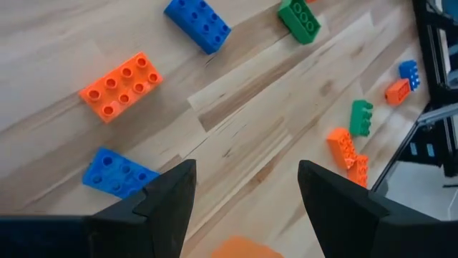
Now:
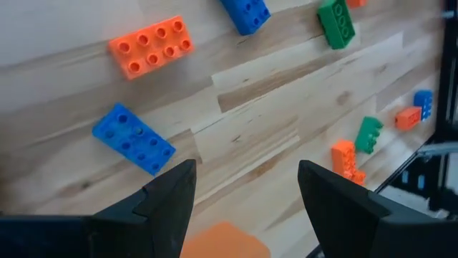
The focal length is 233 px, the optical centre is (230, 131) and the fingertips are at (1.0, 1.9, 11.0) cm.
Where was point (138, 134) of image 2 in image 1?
[126, 172]
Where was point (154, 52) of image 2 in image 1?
[124, 92]
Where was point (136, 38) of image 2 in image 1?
[104, 83]
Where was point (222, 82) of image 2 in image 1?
[199, 103]
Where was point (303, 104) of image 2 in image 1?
[286, 104]
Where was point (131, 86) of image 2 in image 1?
[110, 127]
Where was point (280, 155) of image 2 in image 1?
[276, 158]
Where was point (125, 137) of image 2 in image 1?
[114, 178]
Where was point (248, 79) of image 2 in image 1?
[225, 93]
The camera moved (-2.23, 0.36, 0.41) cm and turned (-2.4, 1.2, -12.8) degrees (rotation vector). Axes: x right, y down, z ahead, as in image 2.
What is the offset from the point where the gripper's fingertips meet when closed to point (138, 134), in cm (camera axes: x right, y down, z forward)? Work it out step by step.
Match in image 1: (126, 172)
Lens distortion: small
Without the rotation = (126, 172) rotated by (2.4, -1.2, 12.8) degrees = (115, 138)
Shift in x = 115 - 138 = -23 px
Pixels from centre = 115 - 230 = -115 px
Depth = (focal length * move right - pixels from centre * move ahead) / shift = (233 * (-2.23) - (-115) * 0.41) / (-23) = (-519.59 - (-47.15)) / (-23) = -472.44 / (-23) = 20.5 cm
Right of the camera = (x - centre x) * depth / focal length = (138 - 230) * 20.5 / 233 = -8.1 cm
Down from the camera = (y - centre y) * depth / focal length = (134 - 131) * 20.5 / 233 = 0.3 cm
From the fingertips = (right, down, depth) - fingertips = (-8.1, 0.3, 20.5) - (1.0, 1.9, 11.0) = (-9.1, -1.6, 9.5) cm
Between the fingers? no
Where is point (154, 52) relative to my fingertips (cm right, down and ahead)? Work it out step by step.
Match in image 1: (124, 92)
Lens distortion: small
Without the rotation = (124, 92) rotated by (2.4, -1.2, 12.8) degrees = (130, 58)
Shift in x = 130 - 154 = -24 px
Pixels from centre = 130 - 230 = -100 px
Depth = (focal length * move right - pixels from centre * move ahead) / shift = (233 * (-2.23) - (-100) * 0.41) / (-24) = (-519.59 - (-41)) / (-24) = -478.59 / (-24) = 19.9 cm
Right of the camera = (x - centre x) * depth / focal length = (154 - 230) * 19.9 / 233 = -6.5 cm
Down from the camera = (y - centre y) * depth / focal length = (52 - 131) * 19.9 / 233 = -6.7 cm
From the fingertips = (right, down, depth) - fingertips = (-6.5, -6.7, 19.9) - (1.0, 1.9, 11.0) = (-7.5, -8.6, 8.9) cm
Between the fingers? no
